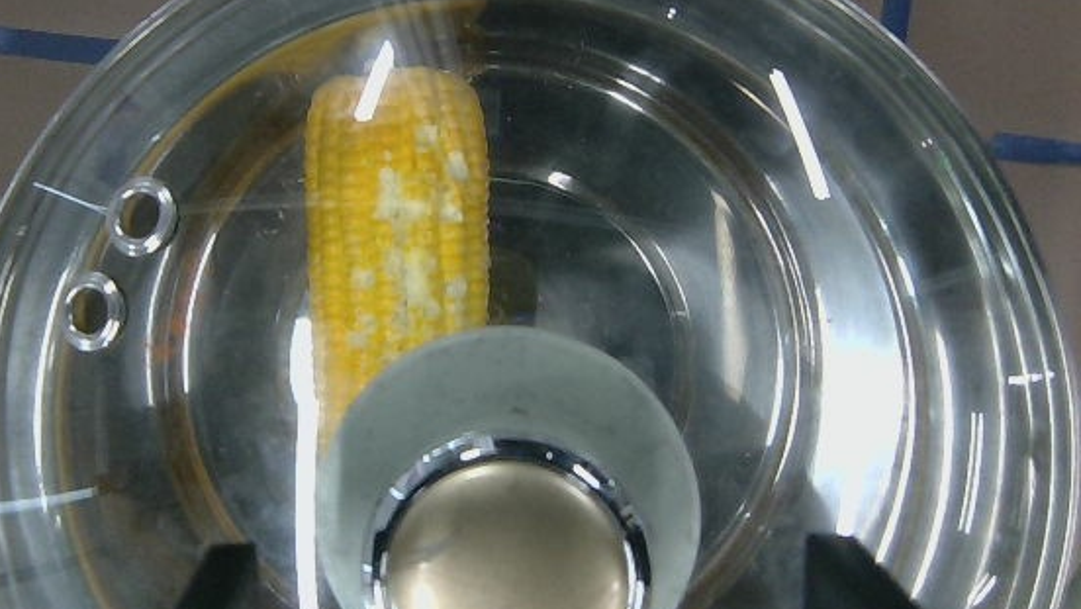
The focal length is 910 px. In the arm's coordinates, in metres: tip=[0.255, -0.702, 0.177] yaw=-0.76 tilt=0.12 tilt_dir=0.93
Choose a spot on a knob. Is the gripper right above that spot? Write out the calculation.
Knob: pixel (510, 543)
Spot straight below the gripper: (525, 559)
Offset right in the picture ≈ -0.003 m
Offset up in the picture ≈ 0.008 m
Picture right, in the arm's axes = (cos(yaw), sin(yaw)) = (cos(-0.76), sin(-0.76)) = (0.725, -0.689)
Picture up, in the arm's axes = (-sin(yaw), cos(yaw)) = (0.689, 0.725)
Move = offset right × picture right + offset up × picture up = -0.003 × (0.725, -0.689) + 0.008 × (0.689, 0.725) = (0.003, 0.008) m
New position = tip + move = (0.255, -0.702) + (0.003, 0.008) = (0.258, -0.694) m
Distance to move = √(0.003² + 0.008²) = 0.009 m
Lined up (within 0.02 m)? 0.009 < 0.02, so yes
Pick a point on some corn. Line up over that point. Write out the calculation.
Corn: pixel (394, 234)
Spot straight below the gripper: (525, 559)
Offset right in the picture ≈ -0.028 m
Offset up in the picture ≈ 0.058 m
Picture right, in the arm's axes = (cos(yaw), sin(yaw)) = (cos(-0.76), sin(-0.76)) = (0.725, -0.689)
Picture up, in the arm's axes = (-sin(yaw), cos(yaw)) = (0.689, 0.725)
Move = offset right × picture right + offset up × picture up = -0.028 × (0.725, -0.689) + 0.058 × (0.689, 0.725) = (0.020, 0.061) m
New position = tip + move = (0.255, -0.702) + (0.020, 0.061) = (0.275, -0.641) m
Distance to move = √(0.020² + 0.061²) = 0.064 m
Lined up before moving (within 0.02 m)? 0.064 ≥ 0.02, so no
